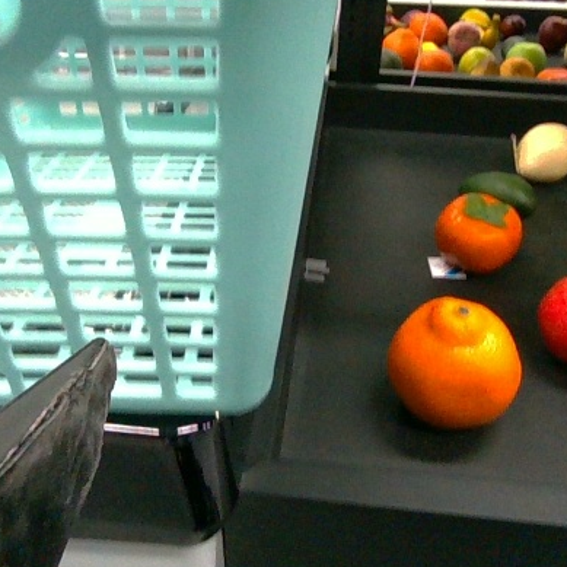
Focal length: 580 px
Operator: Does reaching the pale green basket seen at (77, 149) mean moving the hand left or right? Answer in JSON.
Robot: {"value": "left"}
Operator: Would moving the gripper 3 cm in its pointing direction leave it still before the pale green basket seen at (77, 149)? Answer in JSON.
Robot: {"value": true}
